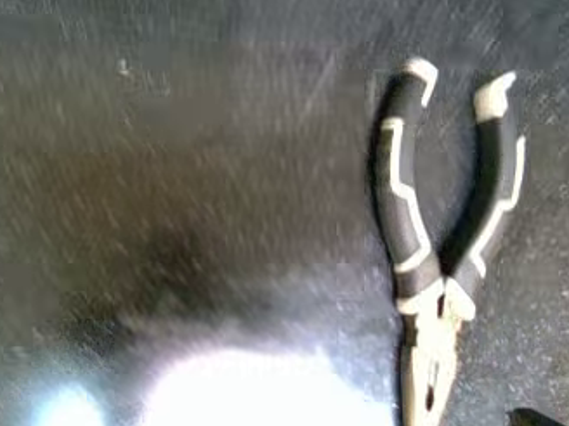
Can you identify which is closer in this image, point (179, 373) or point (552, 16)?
point (179, 373)

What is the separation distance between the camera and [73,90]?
0.209 meters

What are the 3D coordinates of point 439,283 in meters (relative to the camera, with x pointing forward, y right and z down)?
(0.225, 0.059, 0.027)

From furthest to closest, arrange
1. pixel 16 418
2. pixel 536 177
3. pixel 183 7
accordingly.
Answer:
pixel 536 177, pixel 183 7, pixel 16 418

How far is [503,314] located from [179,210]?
14.0 centimetres

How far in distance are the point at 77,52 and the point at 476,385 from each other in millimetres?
207

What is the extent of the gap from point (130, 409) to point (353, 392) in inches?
3.46

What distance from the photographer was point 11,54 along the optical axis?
204mm

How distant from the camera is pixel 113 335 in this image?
0.206m

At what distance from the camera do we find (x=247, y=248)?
0.721ft

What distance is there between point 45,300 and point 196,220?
0.065 m

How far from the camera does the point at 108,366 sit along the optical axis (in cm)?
20.5

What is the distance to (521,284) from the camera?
24.4 centimetres

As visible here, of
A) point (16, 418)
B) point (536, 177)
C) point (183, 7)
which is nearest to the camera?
point (16, 418)

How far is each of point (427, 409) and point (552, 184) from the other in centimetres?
10.7

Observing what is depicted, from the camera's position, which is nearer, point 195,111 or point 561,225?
point 195,111

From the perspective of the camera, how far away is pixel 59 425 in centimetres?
19.9

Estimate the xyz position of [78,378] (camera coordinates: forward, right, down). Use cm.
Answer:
(20.2, -7.8, 6.3)

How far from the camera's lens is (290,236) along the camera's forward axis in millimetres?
224

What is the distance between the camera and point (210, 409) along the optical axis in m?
0.212

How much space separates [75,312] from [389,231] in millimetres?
124

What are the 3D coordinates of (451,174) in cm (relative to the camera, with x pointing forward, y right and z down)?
(24.0, 6.7, -1.5)
